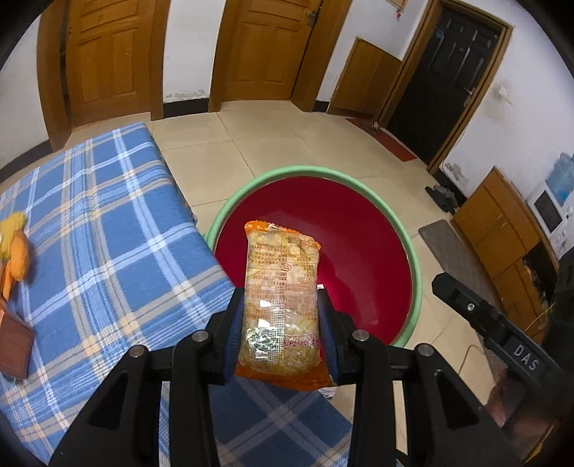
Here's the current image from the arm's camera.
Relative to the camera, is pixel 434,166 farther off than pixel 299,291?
yes
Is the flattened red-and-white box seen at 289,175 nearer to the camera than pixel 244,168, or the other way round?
not in view
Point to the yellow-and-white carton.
yellow-and-white carton not visible
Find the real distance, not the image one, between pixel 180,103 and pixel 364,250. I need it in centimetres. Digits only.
162
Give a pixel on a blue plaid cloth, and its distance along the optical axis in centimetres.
107,232, 14 centimeters
